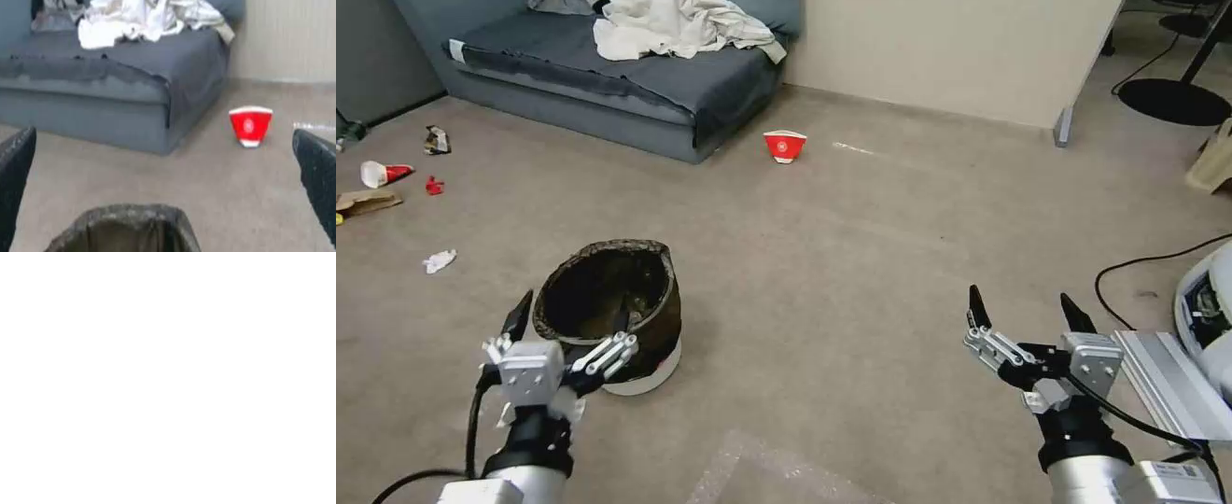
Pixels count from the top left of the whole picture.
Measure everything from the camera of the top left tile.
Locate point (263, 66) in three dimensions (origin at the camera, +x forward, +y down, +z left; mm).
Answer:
(1721, -233, -494)

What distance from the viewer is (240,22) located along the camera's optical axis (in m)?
1.704

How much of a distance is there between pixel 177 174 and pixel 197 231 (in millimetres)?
254

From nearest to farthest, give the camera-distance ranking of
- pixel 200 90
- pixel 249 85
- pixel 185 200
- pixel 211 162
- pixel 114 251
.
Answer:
pixel 114 251 → pixel 185 200 → pixel 211 162 → pixel 200 90 → pixel 249 85

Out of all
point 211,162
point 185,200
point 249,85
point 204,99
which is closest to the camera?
point 185,200

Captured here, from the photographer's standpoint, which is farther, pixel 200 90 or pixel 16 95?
pixel 16 95

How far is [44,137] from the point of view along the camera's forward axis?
4.850 feet

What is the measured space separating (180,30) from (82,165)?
635 mm

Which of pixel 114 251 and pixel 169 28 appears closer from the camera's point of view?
pixel 114 251

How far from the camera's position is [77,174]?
118.8 centimetres

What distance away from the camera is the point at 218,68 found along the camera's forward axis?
1.470 meters

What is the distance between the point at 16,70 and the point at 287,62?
1344 mm

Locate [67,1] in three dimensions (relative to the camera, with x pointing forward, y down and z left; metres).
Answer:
(1.861, -0.566, 0.611)

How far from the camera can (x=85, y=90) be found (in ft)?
4.184

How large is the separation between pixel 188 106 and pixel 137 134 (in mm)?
219

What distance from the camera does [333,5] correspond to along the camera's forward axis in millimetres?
1524

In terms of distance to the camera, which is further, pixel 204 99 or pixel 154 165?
pixel 204 99

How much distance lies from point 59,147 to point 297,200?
965 mm

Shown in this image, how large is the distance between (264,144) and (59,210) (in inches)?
30.22

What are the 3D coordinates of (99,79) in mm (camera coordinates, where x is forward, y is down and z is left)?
(1224, -137, 270)

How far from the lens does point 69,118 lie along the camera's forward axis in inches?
55.41

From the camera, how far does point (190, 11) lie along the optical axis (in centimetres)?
145.0

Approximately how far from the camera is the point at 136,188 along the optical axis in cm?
108.4
